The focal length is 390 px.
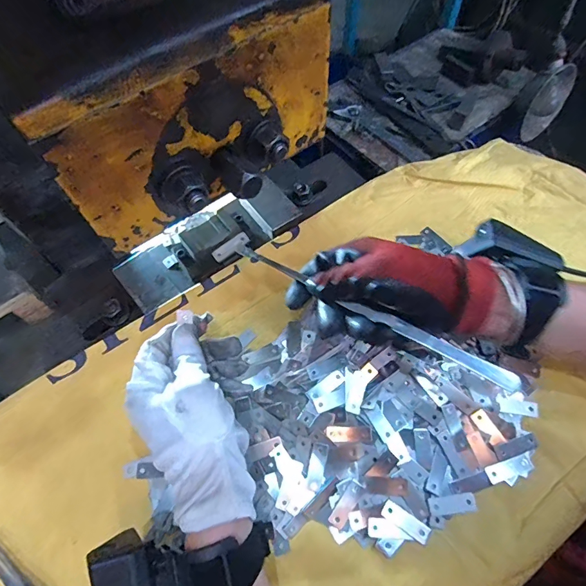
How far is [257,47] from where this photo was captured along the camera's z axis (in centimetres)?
20.2

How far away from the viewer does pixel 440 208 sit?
0.431m

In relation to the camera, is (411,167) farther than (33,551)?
Yes

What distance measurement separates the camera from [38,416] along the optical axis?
33.1 centimetres

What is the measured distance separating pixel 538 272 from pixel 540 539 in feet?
0.624

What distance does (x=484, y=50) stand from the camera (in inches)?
32.90

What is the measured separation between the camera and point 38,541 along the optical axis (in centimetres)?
29.1

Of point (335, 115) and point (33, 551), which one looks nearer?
point (33, 551)

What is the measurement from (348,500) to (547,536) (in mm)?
141

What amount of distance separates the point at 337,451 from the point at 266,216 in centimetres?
24.7

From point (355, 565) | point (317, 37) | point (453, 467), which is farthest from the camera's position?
point (453, 467)

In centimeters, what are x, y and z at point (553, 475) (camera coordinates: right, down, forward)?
(19.7, 13.8, 29.6)

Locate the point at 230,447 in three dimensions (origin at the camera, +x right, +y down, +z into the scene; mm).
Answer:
(-39, 97, 244)

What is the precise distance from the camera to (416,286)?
27.4 centimetres

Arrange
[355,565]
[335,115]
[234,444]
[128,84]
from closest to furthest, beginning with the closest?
[128,84], [234,444], [355,565], [335,115]

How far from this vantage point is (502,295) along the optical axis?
0.898ft

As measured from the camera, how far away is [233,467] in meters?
0.242

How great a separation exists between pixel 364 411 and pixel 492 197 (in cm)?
28.2

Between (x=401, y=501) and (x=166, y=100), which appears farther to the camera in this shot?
(x=401, y=501)

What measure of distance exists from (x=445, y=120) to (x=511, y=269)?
65.5 cm

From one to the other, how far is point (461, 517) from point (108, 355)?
12.53 inches

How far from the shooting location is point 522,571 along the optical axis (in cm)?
27.0

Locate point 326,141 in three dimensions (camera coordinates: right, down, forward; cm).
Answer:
(7.2, -32.0, 83.0)
